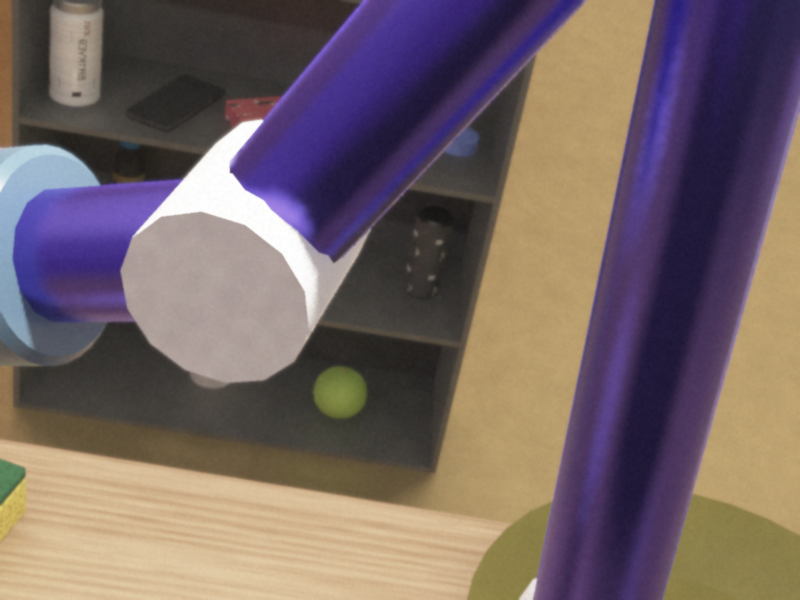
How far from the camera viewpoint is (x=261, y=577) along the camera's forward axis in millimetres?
734

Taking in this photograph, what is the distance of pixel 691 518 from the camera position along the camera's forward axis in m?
0.804

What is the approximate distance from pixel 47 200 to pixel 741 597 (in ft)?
1.722

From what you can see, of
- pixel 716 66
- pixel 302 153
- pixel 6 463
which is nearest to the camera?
pixel 716 66

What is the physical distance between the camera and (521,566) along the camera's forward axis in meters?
0.750

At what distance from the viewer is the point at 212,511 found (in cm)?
76.9

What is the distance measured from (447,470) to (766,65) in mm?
1761

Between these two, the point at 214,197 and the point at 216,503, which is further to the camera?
the point at 216,503

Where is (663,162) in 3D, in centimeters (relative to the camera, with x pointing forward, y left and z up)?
(34.1, -6.7, 3.5)

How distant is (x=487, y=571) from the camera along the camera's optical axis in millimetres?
735

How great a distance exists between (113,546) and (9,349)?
362 millimetres

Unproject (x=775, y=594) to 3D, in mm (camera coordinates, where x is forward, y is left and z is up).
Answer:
(776, -218, -171)

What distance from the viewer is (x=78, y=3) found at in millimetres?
1689

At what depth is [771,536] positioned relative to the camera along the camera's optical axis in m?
0.799

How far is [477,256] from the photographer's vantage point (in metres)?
1.860

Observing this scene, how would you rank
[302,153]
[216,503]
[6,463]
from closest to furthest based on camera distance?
[302,153]
[6,463]
[216,503]

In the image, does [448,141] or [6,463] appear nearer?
[448,141]

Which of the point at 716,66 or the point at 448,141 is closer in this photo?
the point at 716,66

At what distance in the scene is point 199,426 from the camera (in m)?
2.028

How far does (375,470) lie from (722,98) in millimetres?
1732

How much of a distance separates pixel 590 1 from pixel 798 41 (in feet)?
11.552

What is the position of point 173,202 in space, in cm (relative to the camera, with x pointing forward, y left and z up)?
(35.5, 6.0, 2.6)

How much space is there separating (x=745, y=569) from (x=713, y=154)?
1.672 ft
